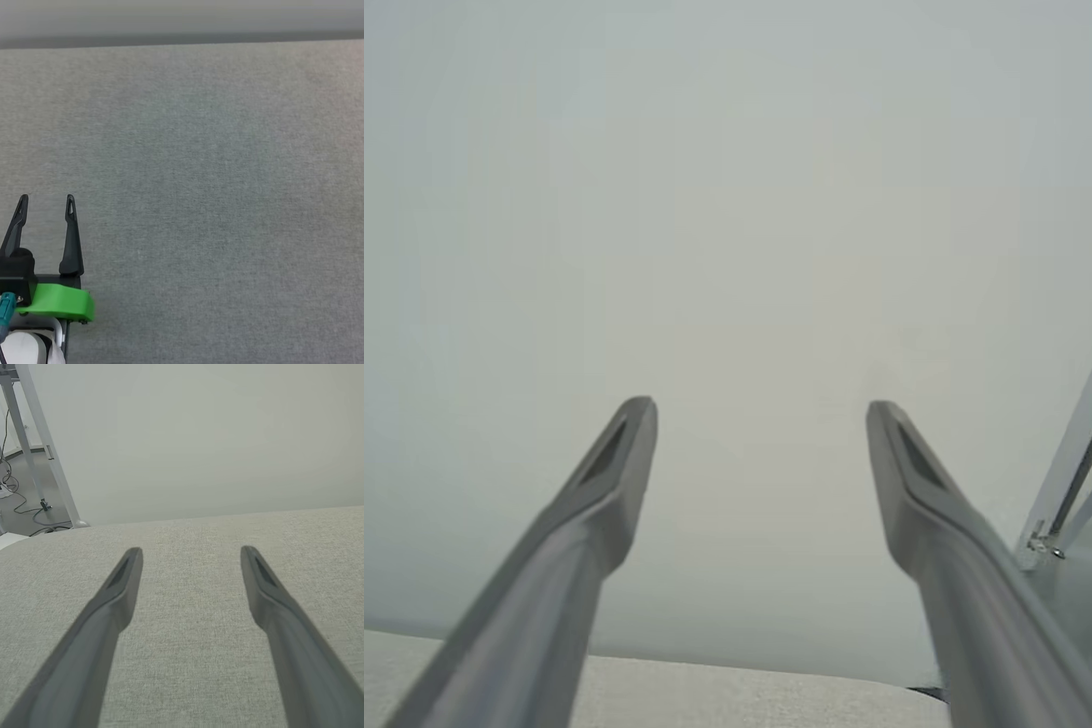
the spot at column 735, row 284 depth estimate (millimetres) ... 372
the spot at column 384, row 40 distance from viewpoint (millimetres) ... 322
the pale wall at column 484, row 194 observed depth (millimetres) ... 354
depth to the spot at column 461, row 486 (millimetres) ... 421
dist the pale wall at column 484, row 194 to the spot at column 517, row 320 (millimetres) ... 87
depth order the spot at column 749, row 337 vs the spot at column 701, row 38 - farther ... spot at column 749, row 337
